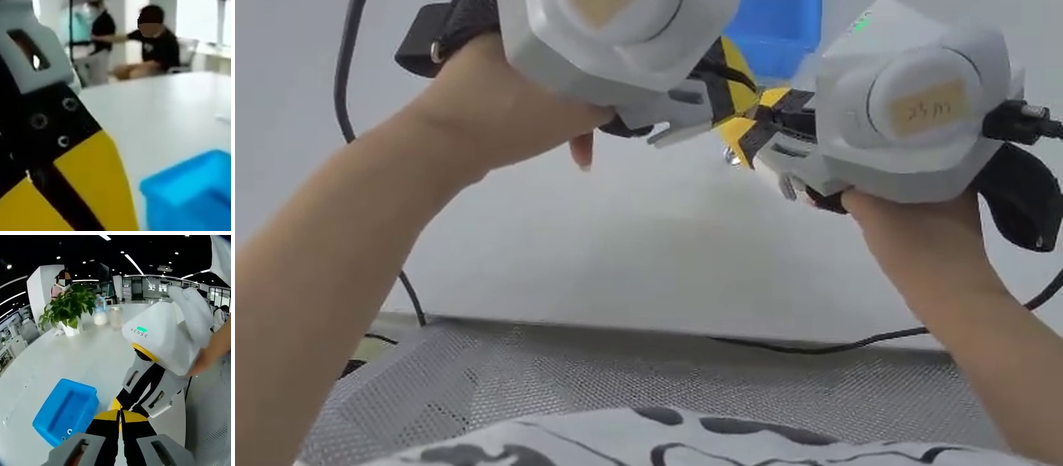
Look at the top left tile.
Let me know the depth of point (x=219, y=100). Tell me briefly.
The z-distance from the camera to point (x=219, y=100) is 25.8 inches.

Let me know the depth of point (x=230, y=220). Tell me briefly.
The z-distance from the camera to point (x=230, y=220) is 8.4 inches.

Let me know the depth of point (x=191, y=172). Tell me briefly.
The z-distance from the camera to point (x=191, y=172) is 9.5 inches.

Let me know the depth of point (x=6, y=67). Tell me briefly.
The z-distance from the camera to point (x=6, y=67) is 3.0 inches.

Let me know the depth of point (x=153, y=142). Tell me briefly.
The z-distance from the camera to point (x=153, y=142) is 16.0 inches.

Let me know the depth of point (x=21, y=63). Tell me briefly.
The z-distance from the camera to point (x=21, y=63) is 3.1 inches.

